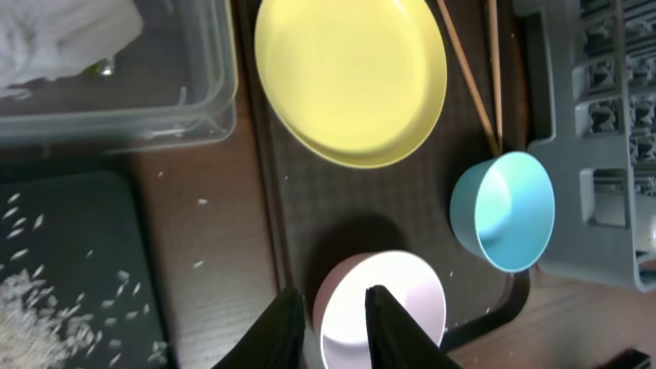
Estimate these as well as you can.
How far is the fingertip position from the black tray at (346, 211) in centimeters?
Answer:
20.7 centimetres
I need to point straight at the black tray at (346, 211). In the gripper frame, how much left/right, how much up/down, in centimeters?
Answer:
right by 1.5 centimetres, down by 8.2 centimetres
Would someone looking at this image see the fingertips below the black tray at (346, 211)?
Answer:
yes
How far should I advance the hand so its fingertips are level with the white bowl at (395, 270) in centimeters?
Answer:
16.2 centimetres
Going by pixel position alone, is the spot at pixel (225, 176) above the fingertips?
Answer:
yes
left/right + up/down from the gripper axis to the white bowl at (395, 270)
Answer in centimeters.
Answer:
right by 5.7 centimetres, down by 12.6 centimetres
